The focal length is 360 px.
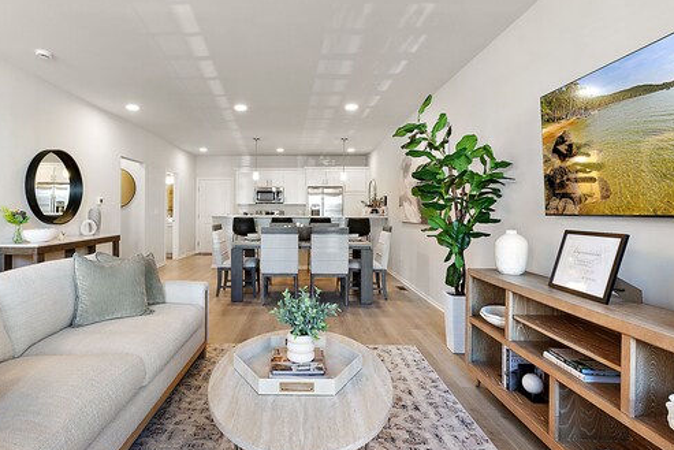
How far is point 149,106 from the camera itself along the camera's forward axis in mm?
4664

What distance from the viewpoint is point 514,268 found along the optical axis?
2.46m

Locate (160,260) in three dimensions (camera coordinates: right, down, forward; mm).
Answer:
(-3464, 685, 6789)

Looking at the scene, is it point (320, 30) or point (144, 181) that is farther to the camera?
point (144, 181)

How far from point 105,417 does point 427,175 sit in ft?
8.23

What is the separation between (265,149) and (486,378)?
7.04 m

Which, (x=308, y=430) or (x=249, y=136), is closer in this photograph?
(x=308, y=430)

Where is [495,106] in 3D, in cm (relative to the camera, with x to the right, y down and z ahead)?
(130, -101, 318)

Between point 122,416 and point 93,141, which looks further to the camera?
point 93,141

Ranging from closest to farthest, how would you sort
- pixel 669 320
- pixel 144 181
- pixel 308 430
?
pixel 308 430 < pixel 669 320 < pixel 144 181

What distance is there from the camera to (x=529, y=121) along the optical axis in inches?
107

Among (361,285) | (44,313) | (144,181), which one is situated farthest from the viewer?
(144,181)

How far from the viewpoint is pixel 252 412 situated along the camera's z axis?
1339mm

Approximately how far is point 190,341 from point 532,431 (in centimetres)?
204

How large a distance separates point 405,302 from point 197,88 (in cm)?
365

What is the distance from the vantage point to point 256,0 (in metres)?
2.39

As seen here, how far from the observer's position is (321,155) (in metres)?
9.23

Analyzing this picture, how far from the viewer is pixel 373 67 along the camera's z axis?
3.64 meters

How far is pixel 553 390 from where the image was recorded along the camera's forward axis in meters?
1.85

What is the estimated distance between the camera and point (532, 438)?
6.88ft

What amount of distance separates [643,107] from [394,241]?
515 cm

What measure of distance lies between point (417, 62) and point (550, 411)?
2977 millimetres

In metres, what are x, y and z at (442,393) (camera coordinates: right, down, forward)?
(0.66, 1.09, 2.52)
